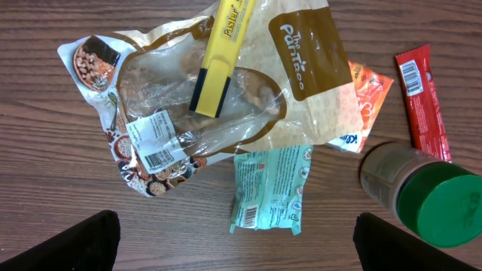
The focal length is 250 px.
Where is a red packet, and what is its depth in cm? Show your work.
Pixel: (429, 135)
Endpoints: (407, 109), (437, 103)
Apparent size = √((437 − 407)² + (109 − 103)²) = 31 px
Physical size ≈ 2.9 cm
Distance from the camera = focal length × physical size ÷ apparent size = 250 × 2.9 ÷ 31 = 23.4 cm
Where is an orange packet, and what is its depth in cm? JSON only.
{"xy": [372, 83], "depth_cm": 21.6}
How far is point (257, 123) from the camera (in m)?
0.209
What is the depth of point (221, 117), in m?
0.208
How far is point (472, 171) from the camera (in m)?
0.280
